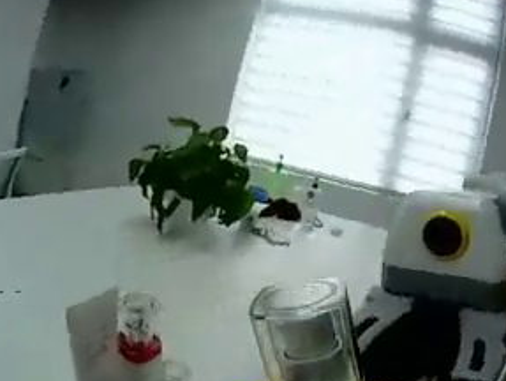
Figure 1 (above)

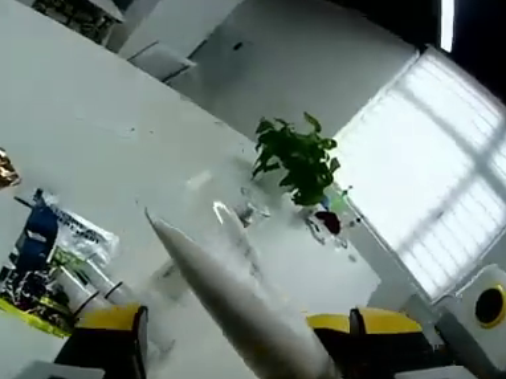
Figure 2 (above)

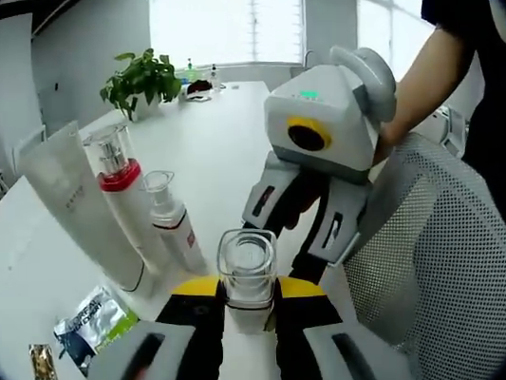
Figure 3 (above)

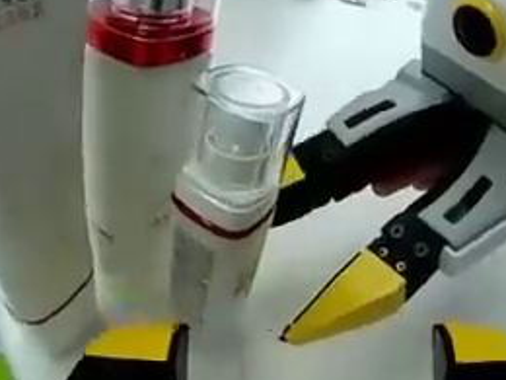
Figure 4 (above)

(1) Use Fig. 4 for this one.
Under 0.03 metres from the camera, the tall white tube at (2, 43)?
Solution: No
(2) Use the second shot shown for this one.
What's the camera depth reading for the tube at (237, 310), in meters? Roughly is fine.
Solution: 0.1 metres
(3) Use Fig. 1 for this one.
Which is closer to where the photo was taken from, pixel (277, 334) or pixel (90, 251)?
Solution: Pixel (277, 334)
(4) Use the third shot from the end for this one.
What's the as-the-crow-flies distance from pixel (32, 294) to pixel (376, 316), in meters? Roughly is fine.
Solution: 0.3 metres
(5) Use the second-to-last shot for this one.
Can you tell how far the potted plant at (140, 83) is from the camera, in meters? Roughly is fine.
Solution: 0.6 metres
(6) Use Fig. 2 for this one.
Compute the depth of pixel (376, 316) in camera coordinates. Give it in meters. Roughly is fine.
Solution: 0.1 metres
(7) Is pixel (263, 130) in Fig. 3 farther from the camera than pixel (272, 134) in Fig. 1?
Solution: No
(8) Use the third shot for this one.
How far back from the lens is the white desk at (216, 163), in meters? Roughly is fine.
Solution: 0.4 metres
